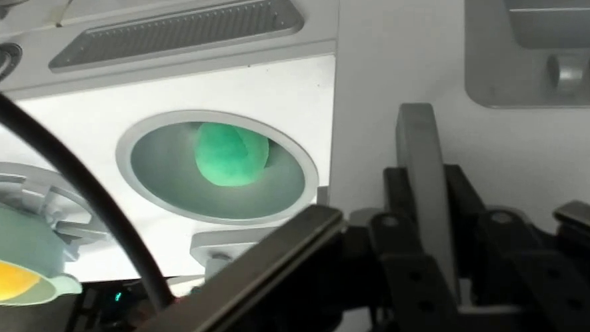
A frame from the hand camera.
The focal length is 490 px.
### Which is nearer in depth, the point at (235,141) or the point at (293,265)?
point at (293,265)

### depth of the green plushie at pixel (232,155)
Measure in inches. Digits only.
16.2

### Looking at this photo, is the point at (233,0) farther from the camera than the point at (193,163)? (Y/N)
N

